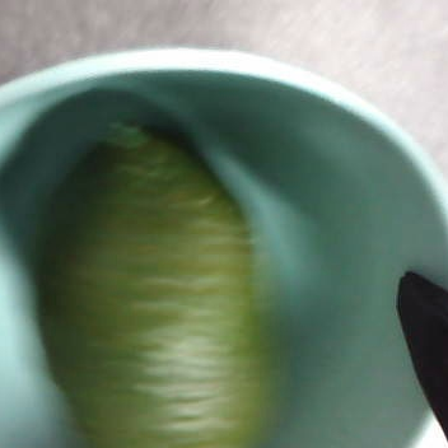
how far in front of the tool tip is the bowl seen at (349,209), along the approach
Report lengths in m.
Answer:
About 0.028 metres, forward only.
Is the robot's tool lined up with the bowl, allowing 0.02 metres of error? Reply YES or NO.
Answer:
NO
